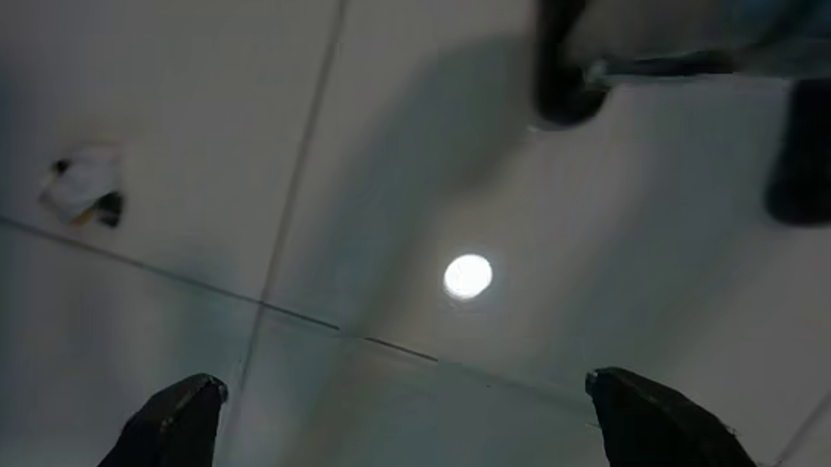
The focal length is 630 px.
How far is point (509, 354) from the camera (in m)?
0.651
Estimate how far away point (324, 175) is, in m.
0.591
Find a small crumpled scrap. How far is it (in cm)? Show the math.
Pixel: (82, 188)
Opposite edges: (80, 224), (85, 146)
Apparent size = √((85 − 80)² + (224 − 146)²) = 78 px
Actual size ≈ 8.3 cm
Depth = focal length × actual size / apparent size = 630 × 8.3 / 78 = 67.0 cm
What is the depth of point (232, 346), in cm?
67.3
